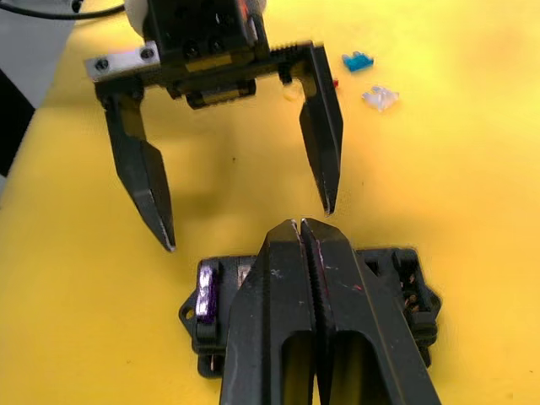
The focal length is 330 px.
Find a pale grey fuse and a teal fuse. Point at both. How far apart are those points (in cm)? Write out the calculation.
Pale grey fuse: at (380, 98), depth ≈ 22.0 cm
Teal fuse: at (358, 60), depth ≈ 24.0 cm
Offset across the image ≈ 3.6 cm
Depth offset = 24.0 - 22.0 = 2.0 cm
Distance = √(offset across the image² + depth offset²) = √(3.6² + 2.0²) = 4.1 cm
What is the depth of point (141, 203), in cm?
14.4
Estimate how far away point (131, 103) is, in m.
0.155
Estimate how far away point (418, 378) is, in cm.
5.4
